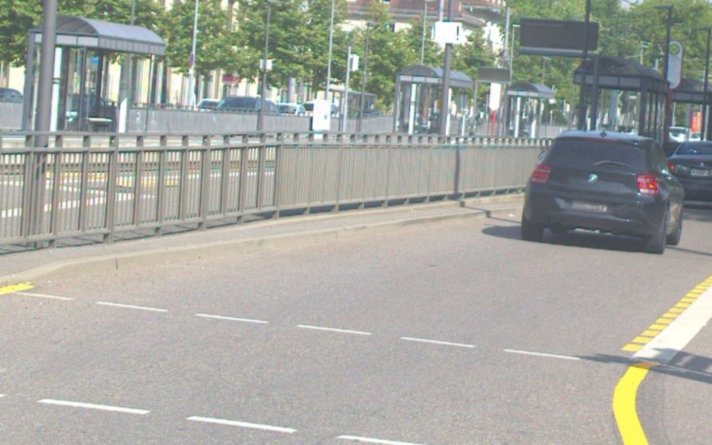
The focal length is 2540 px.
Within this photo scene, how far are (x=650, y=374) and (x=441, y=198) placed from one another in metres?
18.5

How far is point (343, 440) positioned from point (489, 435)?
786 mm

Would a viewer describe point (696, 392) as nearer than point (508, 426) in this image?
No

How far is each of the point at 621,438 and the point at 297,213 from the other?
14058 millimetres

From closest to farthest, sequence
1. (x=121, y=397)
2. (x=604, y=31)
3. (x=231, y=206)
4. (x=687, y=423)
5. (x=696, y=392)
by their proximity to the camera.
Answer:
(x=121, y=397), (x=687, y=423), (x=696, y=392), (x=231, y=206), (x=604, y=31)

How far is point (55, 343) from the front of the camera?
1289 cm

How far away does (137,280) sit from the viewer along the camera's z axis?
16928 mm

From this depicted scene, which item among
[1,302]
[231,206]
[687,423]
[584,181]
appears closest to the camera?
[687,423]

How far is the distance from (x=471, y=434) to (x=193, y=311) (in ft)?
14.9

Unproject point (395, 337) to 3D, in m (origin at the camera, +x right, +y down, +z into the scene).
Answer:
(0.23, 0.66, 14.68)

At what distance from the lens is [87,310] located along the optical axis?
47.8ft

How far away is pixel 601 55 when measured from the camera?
63.1m

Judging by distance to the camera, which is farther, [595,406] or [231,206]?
[231,206]

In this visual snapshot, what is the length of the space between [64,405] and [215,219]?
12.1 metres

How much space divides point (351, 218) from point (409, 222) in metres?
0.63

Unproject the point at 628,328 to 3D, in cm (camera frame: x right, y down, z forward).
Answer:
(182, 70, 1700)

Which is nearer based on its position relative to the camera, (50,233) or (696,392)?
(696,392)

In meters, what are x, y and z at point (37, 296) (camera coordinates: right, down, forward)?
(-1.90, 0.44, 15.19)

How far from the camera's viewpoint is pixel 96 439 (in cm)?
973

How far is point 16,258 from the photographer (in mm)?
17423

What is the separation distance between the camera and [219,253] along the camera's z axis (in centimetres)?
2054

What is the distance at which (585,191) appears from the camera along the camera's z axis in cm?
3043

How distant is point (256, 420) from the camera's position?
10.5m
